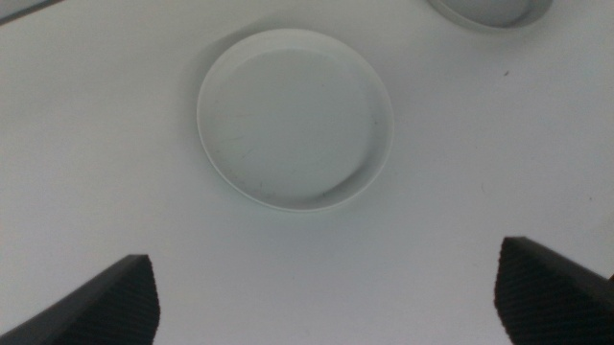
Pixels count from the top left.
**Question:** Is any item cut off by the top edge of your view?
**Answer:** Yes, a rounded greyish item near the top right is only partly in view.

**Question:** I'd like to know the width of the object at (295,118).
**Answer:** About 188mm, judging by the image.

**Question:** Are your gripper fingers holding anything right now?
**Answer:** No, there is nothing between the gripper fingers.

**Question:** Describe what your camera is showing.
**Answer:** A round, shallow, pale grey dish sits on a plain light surface, with part of another rounded item at the top right edge and two dark gripper fingers at the bottom corners.

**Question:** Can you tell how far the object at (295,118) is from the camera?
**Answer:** Maybe 423mm.

